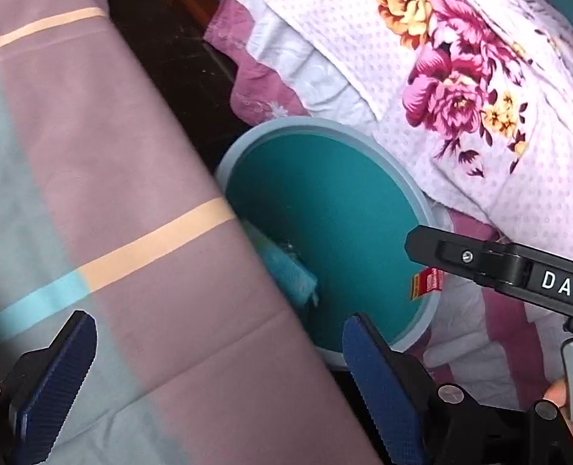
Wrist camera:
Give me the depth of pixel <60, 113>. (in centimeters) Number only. 19.4
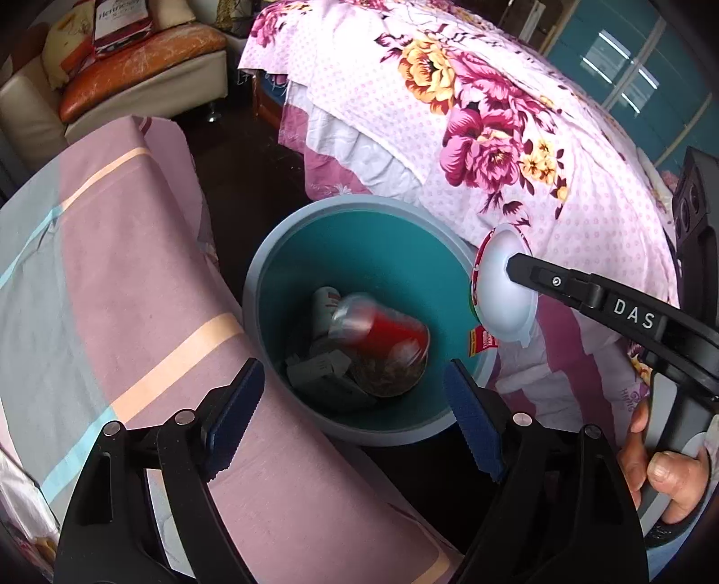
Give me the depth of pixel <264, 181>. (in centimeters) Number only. 84.4
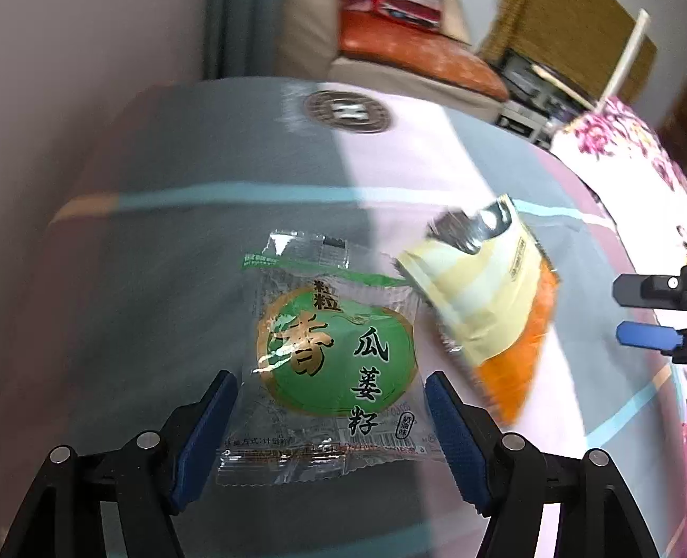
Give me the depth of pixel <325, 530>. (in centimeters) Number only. 10.4
